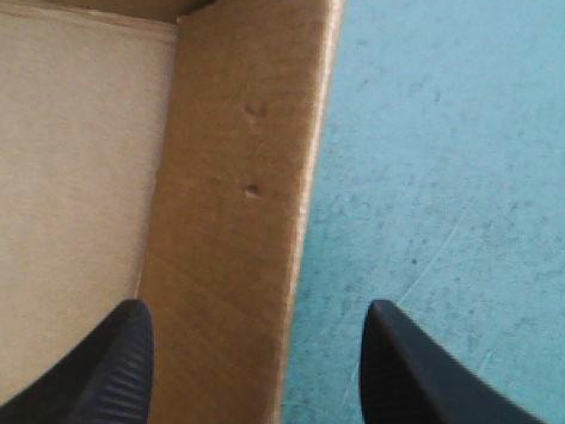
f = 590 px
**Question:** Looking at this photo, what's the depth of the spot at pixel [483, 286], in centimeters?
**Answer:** approximately 25.2 cm

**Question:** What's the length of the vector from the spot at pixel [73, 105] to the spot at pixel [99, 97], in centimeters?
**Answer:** approximately 1.1 cm

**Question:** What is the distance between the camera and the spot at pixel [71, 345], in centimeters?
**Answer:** approximately 24.1 cm

